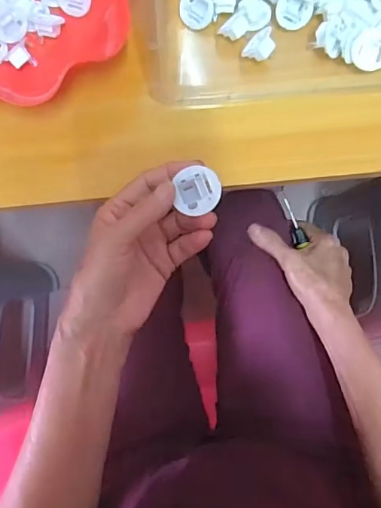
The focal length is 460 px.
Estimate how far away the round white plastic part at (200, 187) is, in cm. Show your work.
Edge pixels: (197, 164), (197, 217)
Actual size ≈ 3.5 cm
Size in pixels = 217 − 164 = 53 px
Depth = focal length × actual size ÷ size in pixels = 460 × 3.5 ÷ 53 = 30.4 cm
